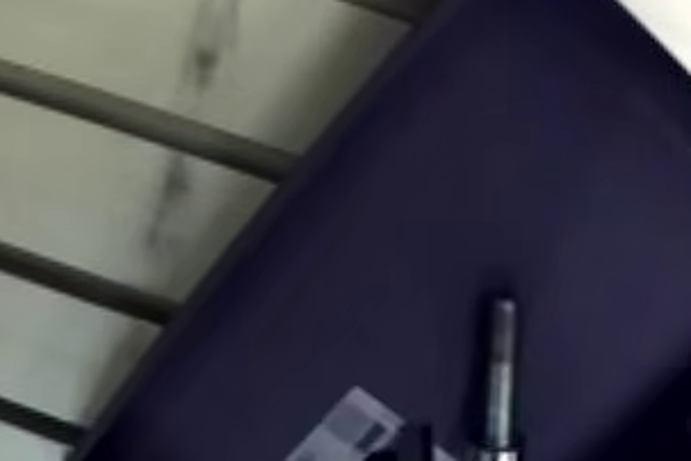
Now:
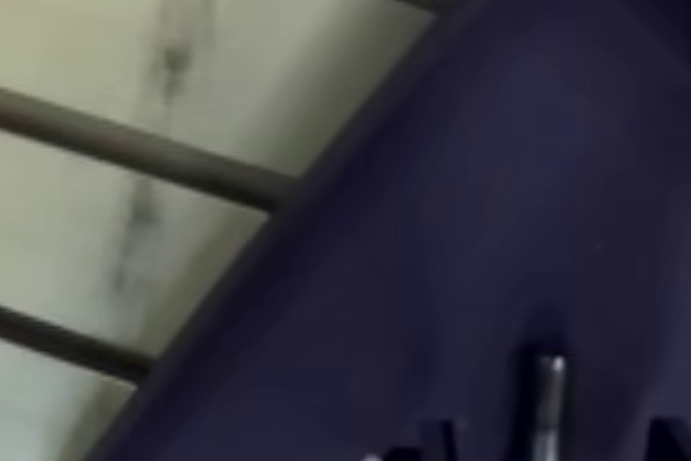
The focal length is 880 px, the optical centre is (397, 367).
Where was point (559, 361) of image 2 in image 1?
[510, 303]
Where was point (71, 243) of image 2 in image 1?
[113, 206]
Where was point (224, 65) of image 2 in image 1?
[244, 63]
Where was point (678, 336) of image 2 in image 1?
[609, 287]
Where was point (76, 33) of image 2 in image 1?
[124, 35]
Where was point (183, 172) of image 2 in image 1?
[208, 150]
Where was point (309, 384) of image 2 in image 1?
[306, 324]
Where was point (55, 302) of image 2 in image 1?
[97, 256]
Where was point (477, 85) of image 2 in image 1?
[443, 82]
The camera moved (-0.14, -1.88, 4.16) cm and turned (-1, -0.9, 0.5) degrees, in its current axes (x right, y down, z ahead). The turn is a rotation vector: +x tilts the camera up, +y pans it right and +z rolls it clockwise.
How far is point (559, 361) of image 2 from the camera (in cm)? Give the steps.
Match in image 1: (510, 303)
Lens distortion: small
Corrected for the turn = (510, 303) rotated by (1, 0.9, -0.5) degrees = (524, 286)
Parallax in y = 286 - 361 = -75 px
Pixels from centre = 286 - 367 = -81 px
Depth = (focal length * move down - pixels from centre * move ahead) / parallax = (880 * (-1.88) - (-81) * 4.16) / (-75) = (-1654.4 - (-336.96)) / (-75) = -1317.44 / (-75) = 17.6 cm
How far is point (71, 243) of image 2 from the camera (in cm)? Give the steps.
Match in image 1: (113, 206)
Lens distortion: too large to triangulate
Estimated depth ≈ 17.8 cm
